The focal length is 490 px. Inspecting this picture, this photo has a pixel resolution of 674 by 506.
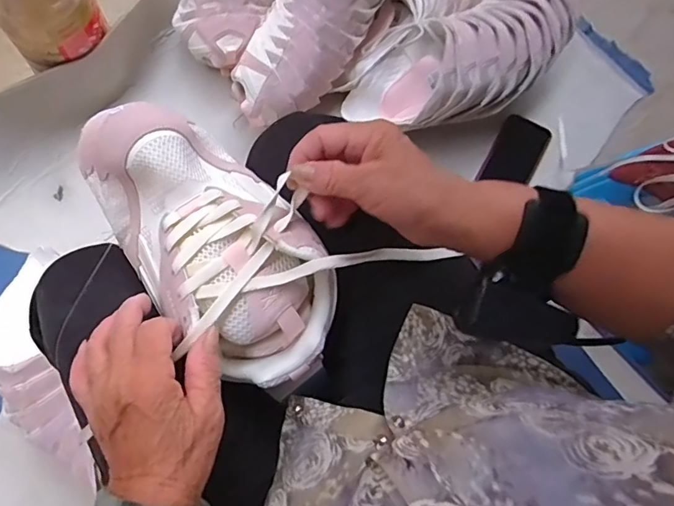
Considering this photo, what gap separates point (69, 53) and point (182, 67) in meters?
0.22

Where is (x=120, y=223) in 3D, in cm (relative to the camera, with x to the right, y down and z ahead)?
(-16.9, -2.3, 35.4)

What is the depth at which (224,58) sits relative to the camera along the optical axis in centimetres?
79.7

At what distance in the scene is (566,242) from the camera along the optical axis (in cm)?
30.6

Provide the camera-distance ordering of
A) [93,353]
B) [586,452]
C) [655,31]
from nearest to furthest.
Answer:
1. [586,452]
2. [93,353]
3. [655,31]

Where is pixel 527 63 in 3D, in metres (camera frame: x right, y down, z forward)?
(0.288, -0.299, 0.817)

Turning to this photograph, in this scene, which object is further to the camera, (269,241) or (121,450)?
(269,241)

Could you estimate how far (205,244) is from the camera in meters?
0.33

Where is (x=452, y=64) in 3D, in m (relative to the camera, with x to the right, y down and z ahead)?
(0.165, -0.285, 0.765)

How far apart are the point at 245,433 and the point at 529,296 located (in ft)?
0.75

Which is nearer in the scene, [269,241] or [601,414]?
[601,414]

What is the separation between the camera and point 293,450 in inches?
14.53

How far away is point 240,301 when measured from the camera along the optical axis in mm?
329

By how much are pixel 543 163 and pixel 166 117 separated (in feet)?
2.52

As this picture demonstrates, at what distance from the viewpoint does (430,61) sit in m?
0.81

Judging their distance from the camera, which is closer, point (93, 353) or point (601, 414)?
point (601, 414)

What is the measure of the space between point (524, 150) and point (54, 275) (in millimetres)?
802

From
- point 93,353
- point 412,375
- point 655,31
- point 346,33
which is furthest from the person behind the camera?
point 655,31

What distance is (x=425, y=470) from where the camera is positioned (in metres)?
0.24

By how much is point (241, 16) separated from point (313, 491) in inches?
29.37

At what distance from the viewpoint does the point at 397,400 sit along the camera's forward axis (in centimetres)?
34.3

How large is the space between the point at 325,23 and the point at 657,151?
0.48 meters

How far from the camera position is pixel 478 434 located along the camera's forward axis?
25.5 cm
